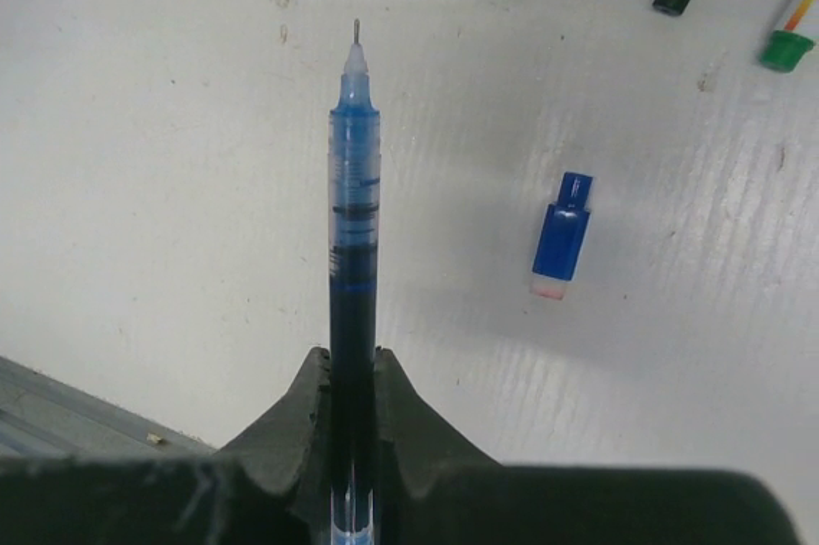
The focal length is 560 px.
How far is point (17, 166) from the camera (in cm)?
29.3
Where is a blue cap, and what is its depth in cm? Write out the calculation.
Position in the image: (567, 216)
Edge pixels: (552, 276), (578, 175)
Size in pixels = √((578 - 552)² + (276 - 175)²) = 104 px
Physical size ≈ 3.3 cm
Distance = focal length × physical size / size in pixels = 560 × 3.3 / 104 = 17.8 cm
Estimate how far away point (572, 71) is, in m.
0.175
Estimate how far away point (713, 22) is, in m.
0.158
